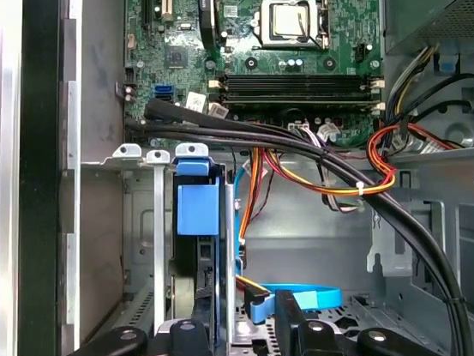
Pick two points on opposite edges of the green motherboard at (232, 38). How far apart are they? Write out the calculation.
Real size ≈ 24.5 cm
Opposite edges: (125, 38), (380, 38)
Apparent size = 380 - 125 = 255 px
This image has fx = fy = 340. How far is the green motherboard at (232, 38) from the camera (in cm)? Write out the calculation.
Distance = focal length × real size / apparent size = 340 × 24.5 / 255 = 32.7 cm
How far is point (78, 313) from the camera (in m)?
0.164
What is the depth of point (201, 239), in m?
0.181
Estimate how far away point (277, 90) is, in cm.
31.5
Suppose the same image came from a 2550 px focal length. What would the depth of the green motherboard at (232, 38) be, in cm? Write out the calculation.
Distance = focal length × real size / apparent size = 2550 × 24.5 / 255 = 245.0 cm
